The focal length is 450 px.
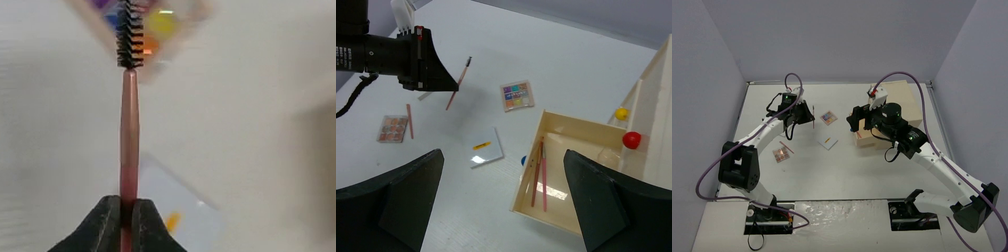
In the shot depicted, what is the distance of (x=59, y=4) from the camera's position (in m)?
0.242

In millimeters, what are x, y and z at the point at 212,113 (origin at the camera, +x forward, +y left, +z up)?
(300, -29, 8)

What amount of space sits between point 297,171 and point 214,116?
92 mm

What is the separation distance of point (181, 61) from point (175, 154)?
5.8cm

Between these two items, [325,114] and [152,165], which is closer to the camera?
[152,165]

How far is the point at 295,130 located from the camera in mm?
341

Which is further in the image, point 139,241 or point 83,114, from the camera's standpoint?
point 83,114

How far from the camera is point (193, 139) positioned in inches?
11.56

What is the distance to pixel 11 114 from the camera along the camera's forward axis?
0.763 ft

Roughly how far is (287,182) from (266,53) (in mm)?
98

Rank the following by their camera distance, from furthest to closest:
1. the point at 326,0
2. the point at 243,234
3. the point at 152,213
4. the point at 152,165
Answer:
1. the point at 326,0
2. the point at 243,234
3. the point at 152,165
4. the point at 152,213

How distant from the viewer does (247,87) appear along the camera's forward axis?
31.4 cm

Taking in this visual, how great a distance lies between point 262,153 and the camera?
1.068ft

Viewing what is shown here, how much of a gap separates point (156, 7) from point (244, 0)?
0.070 meters

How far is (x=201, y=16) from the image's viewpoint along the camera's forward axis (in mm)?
288

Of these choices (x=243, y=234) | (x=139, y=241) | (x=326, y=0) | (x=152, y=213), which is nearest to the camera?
(x=139, y=241)

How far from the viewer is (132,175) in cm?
13.9

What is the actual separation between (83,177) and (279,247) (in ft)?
0.566

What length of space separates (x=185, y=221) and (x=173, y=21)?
0.417ft

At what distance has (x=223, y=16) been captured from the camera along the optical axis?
299 mm

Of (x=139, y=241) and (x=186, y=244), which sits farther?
(x=186, y=244)

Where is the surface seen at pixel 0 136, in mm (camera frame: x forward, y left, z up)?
(230, 88, -5)

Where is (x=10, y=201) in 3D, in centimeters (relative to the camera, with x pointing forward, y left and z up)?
(23.5, 8.5, -4.1)
